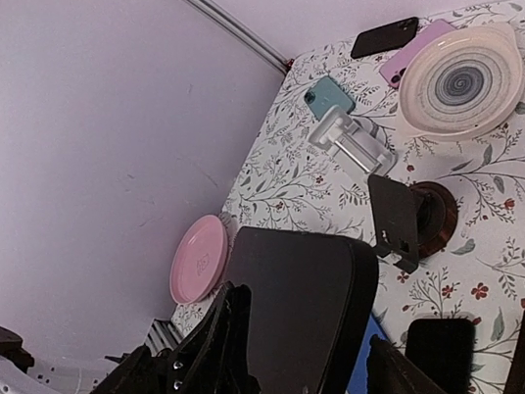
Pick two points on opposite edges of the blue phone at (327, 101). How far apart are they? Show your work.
Actual size ≈ 6.8 cm
Opposite edges: (314, 114), (341, 89)
Apparent size = √((341 − 314)² + (114 − 89)²) = 37 px
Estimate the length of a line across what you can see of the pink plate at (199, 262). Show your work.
Actual size ≈ 19.6 cm
Opposite edges: (185, 303), (214, 216)
Apparent size = √((214 − 185)² + (303 − 216)²) = 92 px
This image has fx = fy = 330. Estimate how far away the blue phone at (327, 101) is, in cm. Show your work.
Depth = focal length × actual size ÷ apparent size = 330 × 6.8 ÷ 37 = 60.6 cm
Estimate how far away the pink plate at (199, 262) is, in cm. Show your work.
Depth = focal length × actual size ÷ apparent size = 330 × 19.6 ÷ 92 = 70.3 cm
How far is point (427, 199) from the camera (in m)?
0.34
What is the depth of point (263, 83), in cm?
84.9
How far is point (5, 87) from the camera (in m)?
0.53
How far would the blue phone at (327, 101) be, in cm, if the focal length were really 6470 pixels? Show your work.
Depth = focal length × actual size ÷ apparent size = 6470 × 6.8 ÷ 37 = 1189.1 cm
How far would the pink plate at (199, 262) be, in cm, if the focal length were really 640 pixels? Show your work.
Depth = focal length × actual size ÷ apparent size = 640 × 19.6 ÷ 92 = 136.3 cm
